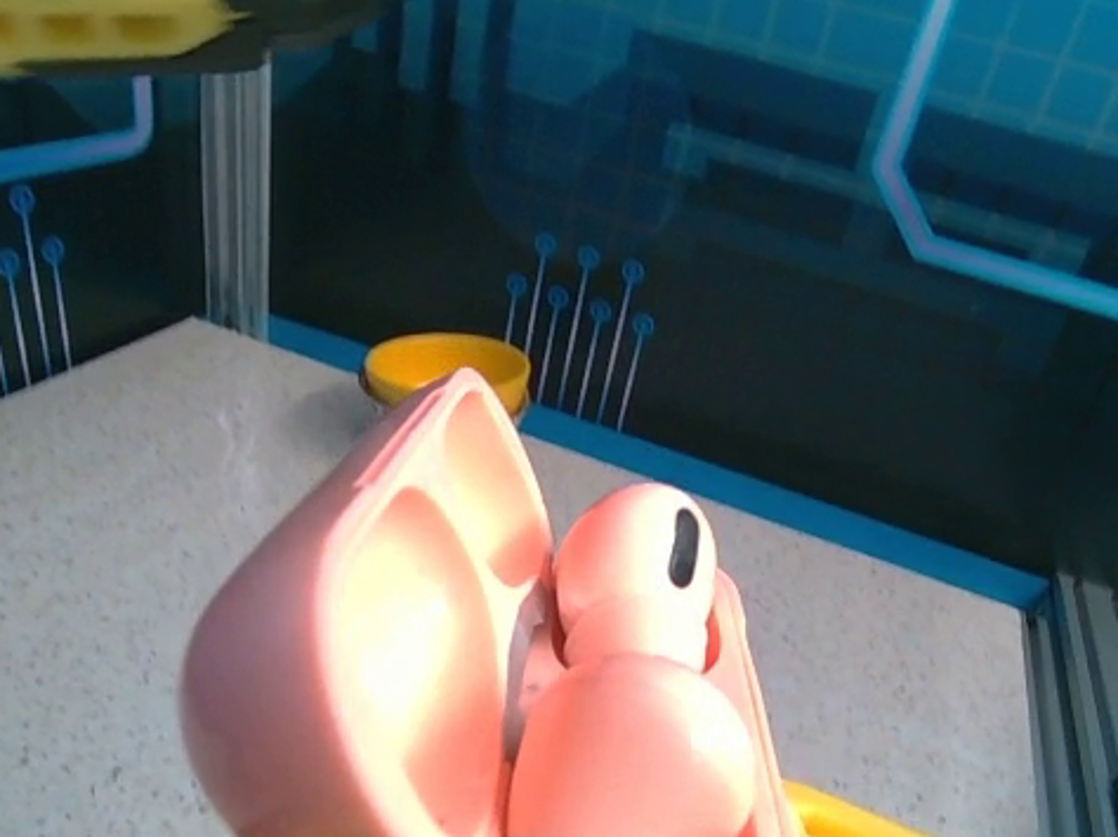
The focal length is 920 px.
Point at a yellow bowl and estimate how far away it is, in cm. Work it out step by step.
Location: (404, 364)
Endpoints: (365, 363), (527, 378)
Size in pixels = sqrt((527 - 365)**2 + (378 - 363)**2) = 163 px
Physical size ~ 10.9 cm
Depth = focal length * physical size / size in pixels = 920 * 10.9 / 163 = 61.5 cm
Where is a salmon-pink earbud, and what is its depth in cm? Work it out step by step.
Location: (633, 781)
Endpoints: (508, 801), (753, 801)
Size in pixels = 753 - 508 = 245 px
Physical size ~ 1.5 cm
Depth = focal length * physical size / size in pixels = 920 * 1.5 / 245 = 5.6 cm
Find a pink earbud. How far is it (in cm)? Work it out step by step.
Location: (633, 571)
Endpoints: (555, 571), (713, 577)
Size in pixels = sqrt((713 - 555)**2 + (577 - 571)**2) = 158 px
Physical size ~ 1.4 cm
Depth = focal length * physical size / size in pixels = 920 * 1.4 / 158 = 8.2 cm
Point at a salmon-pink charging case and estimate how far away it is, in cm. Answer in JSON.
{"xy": [413, 666], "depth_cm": 5.7}
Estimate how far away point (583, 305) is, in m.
0.73
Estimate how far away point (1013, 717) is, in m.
0.55
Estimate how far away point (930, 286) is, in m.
0.65
